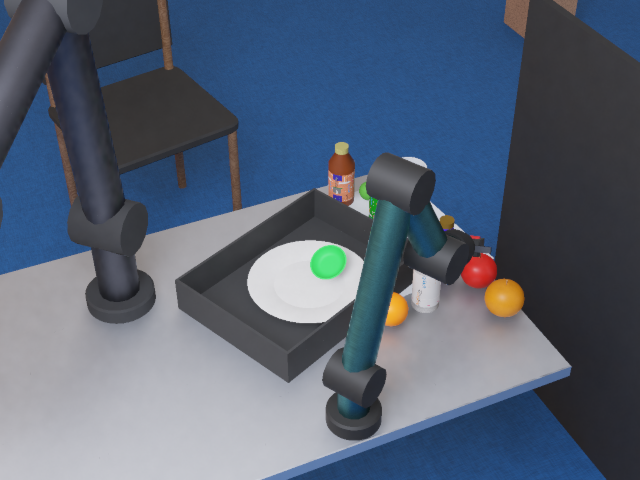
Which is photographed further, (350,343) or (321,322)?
(321,322)

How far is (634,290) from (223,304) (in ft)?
2.921

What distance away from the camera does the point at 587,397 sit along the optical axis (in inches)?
98.87

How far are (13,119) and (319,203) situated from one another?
2.864 ft

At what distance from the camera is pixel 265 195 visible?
3448 millimetres

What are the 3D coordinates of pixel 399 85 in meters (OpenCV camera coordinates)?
(0.311, -0.604, 3.996)

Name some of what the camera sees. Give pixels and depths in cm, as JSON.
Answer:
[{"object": "plate", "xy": [297, 285], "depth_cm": 206.3}, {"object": "bottle", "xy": [341, 174], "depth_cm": 221.7}]

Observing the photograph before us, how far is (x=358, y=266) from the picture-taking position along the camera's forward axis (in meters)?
2.094

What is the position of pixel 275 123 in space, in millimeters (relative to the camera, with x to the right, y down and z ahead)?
(-165, -432, 3792)

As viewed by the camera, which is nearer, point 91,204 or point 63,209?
point 91,204

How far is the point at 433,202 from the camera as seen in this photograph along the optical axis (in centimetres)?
341.2

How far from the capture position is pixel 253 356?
6.261 ft

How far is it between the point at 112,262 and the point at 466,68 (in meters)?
2.489

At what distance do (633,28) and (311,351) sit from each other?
3018 mm

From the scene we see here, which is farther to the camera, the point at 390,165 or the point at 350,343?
the point at 350,343

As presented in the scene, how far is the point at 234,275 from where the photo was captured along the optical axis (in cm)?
209.4

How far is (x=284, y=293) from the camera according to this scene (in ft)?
6.708

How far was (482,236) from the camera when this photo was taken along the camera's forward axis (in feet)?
10.735
